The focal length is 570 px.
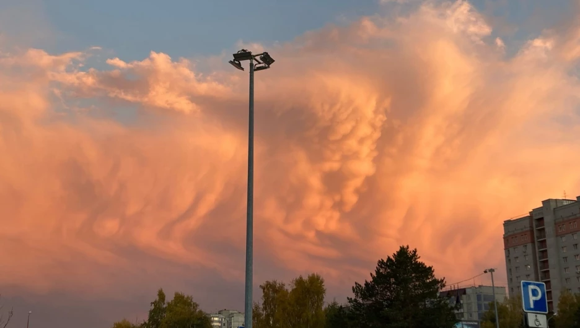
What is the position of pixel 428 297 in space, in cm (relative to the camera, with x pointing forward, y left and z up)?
(6400, -1542, -1487)

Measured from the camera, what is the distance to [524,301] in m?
12.2

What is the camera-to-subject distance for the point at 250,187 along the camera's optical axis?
22.2 m

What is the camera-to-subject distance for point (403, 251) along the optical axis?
6694cm

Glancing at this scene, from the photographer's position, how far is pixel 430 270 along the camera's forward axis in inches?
2623

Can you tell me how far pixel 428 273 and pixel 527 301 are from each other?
183 ft

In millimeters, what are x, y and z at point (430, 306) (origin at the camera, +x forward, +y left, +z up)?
(64438, -15806, -15945)

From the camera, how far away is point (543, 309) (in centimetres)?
1240

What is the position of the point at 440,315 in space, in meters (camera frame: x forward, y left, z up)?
(61.81, -16.23, -16.30)

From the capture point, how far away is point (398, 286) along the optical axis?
214 feet

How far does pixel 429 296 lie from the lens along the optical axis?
6394cm

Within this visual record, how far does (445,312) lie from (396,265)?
24.5 ft

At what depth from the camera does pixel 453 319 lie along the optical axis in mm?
63844

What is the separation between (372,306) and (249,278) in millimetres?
49937

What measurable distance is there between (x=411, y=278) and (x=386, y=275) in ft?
10.5

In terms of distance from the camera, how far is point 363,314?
68.8 m

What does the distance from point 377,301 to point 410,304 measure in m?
4.91
